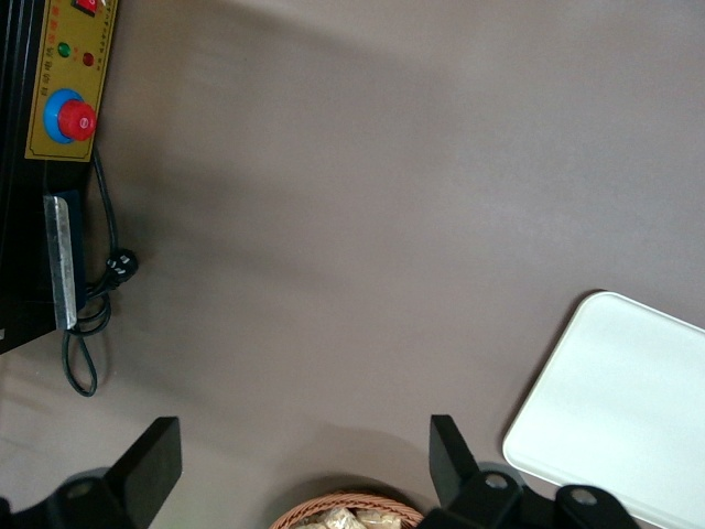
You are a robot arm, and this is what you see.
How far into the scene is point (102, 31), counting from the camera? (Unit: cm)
About 44.5 cm.

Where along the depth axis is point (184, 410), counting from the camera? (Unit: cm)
Looks like 56.9 cm.

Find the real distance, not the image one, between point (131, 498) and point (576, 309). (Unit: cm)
They're about 50.9 cm apart.

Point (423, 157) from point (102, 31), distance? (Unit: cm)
I get 36.5 cm.

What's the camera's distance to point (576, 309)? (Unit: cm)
The camera is 50.3 cm from point (576, 309).

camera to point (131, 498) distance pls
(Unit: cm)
Its depth is about 10.5 cm.

